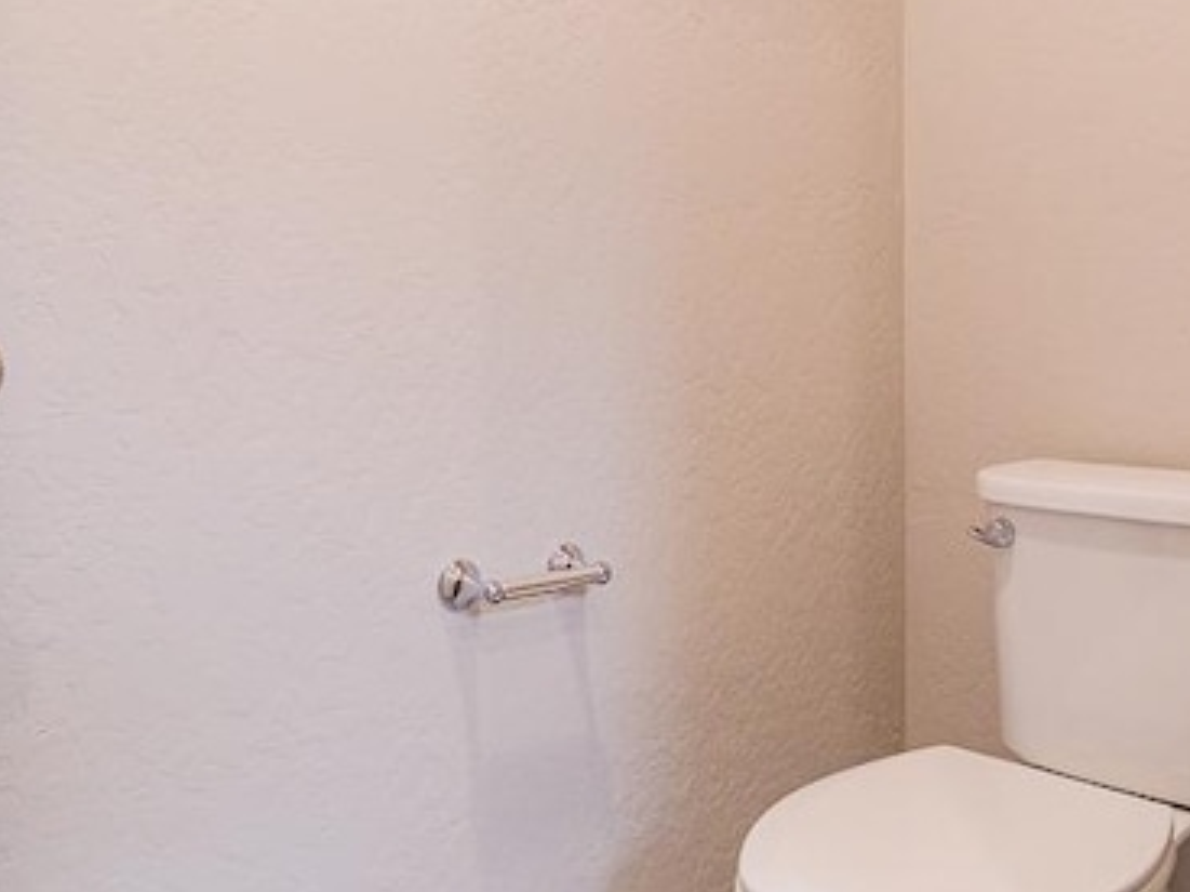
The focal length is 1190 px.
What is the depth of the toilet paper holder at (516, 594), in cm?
135.2
